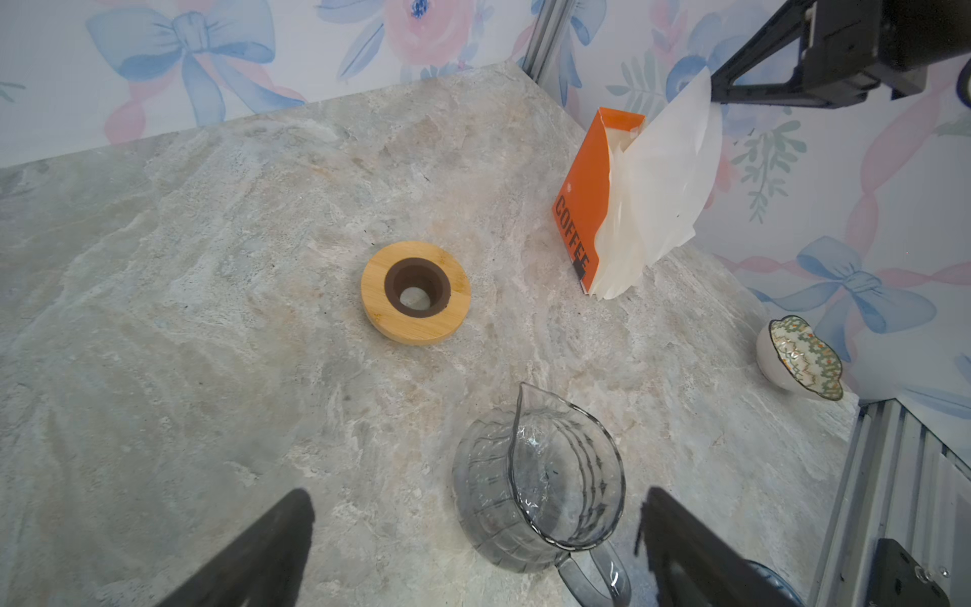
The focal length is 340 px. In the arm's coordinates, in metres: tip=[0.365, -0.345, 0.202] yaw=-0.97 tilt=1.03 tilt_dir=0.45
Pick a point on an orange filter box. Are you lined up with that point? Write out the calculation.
Orange filter box: pixel (582, 211)
Spot straight below the gripper: (412, 523)
Error right in the picture ~ 0.157 m
Error up in the picture ~ 0.280 m
Picture right, in the arm's axes = (cos(yaw), sin(yaw)) = (cos(-0.97), sin(-0.97)) = (0.565, -0.825)
Picture up, in the arm's axes = (-sin(yaw), cos(yaw)) = (0.825, 0.565)
Move = error right * picture right + error up * picture up = 0.157 * (0.565, -0.825) + 0.280 * (0.825, 0.565) = (0.320, 0.029) m
Goal = tip + move = (0.365, -0.345) + (0.320, 0.029) = (0.685, -0.316) m
Distance to move = sqrt(0.320**2 + 0.029**2) = 0.321 m
Lined up (within 0.02 m)? 0.321 >= 0.02, so no
